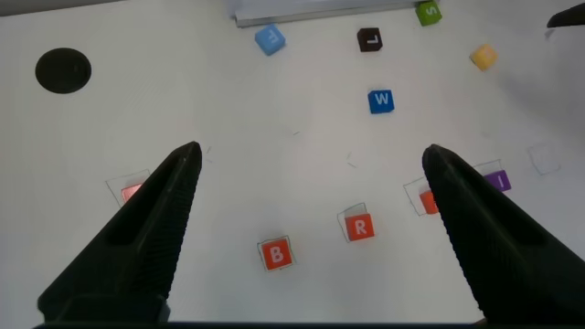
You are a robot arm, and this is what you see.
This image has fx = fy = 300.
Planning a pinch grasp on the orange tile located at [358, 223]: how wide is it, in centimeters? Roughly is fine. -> 3 cm
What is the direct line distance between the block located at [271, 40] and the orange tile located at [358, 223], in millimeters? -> 265 mm
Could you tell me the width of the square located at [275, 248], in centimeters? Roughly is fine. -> 3 cm
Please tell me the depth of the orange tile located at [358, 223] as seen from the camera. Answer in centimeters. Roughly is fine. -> 37 cm
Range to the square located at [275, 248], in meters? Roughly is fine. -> 0.35 m
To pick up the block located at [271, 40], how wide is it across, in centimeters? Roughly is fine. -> 3 cm
